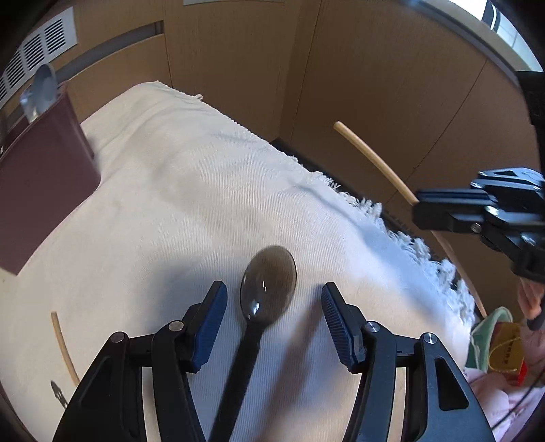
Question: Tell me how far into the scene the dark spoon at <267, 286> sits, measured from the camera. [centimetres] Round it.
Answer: Approx. 12 centimetres

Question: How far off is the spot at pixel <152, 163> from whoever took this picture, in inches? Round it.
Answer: Approx. 6 inches

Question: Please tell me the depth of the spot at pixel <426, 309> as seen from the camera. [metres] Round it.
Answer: Approx. 0.13 metres

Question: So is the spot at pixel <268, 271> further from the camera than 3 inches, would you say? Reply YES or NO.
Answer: YES

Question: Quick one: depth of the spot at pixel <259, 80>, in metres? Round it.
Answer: Approx. 0.49 metres

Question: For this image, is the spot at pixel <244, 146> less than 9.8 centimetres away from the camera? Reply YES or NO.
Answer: NO

